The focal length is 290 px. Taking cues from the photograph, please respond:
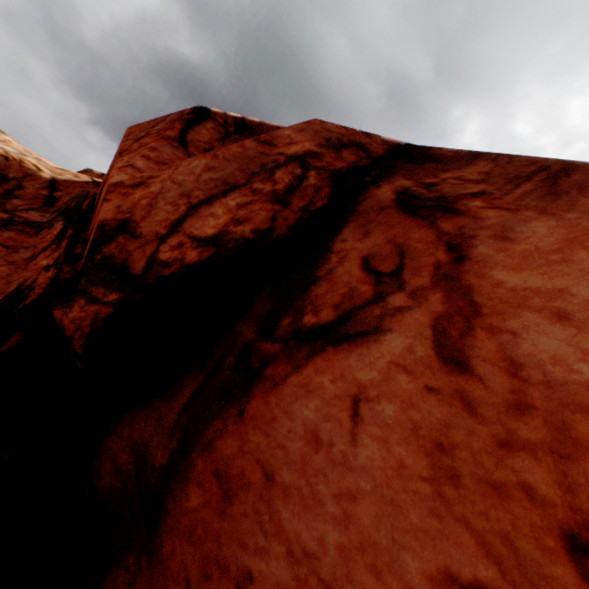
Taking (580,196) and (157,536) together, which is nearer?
(580,196)

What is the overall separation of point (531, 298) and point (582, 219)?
1.20m

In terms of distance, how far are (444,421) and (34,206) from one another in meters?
9.75

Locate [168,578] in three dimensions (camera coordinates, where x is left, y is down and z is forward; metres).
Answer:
(1.49, 3.36, 3.49)

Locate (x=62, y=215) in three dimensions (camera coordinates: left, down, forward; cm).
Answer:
(545, -185, 691)

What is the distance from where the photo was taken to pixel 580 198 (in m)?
3.43

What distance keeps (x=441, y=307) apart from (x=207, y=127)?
19.2 ft

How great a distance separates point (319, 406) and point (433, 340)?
4.90 ft

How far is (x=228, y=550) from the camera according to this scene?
3250 millimetres

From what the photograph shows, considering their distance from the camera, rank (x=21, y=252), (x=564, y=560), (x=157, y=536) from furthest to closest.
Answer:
(x=21, y=252) → (x=157, y=536) → (x=564, y=560)

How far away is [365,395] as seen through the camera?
10.7 ft

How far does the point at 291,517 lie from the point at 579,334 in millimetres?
3293

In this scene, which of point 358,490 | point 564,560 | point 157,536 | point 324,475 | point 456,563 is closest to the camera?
point 564,560

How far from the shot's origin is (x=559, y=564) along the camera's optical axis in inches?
81.9

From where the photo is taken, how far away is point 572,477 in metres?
2.24

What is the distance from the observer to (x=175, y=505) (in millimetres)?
3906

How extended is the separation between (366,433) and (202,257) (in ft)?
10.6

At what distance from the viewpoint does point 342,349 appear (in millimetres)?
3688

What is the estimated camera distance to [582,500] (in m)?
2.16

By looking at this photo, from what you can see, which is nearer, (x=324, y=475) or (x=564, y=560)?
(x=564, y=560)

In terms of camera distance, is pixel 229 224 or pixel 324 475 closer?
pixel 324 475

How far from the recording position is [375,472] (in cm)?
288

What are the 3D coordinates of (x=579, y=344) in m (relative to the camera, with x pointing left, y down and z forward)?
(-2.53, 0.45, 2.62)
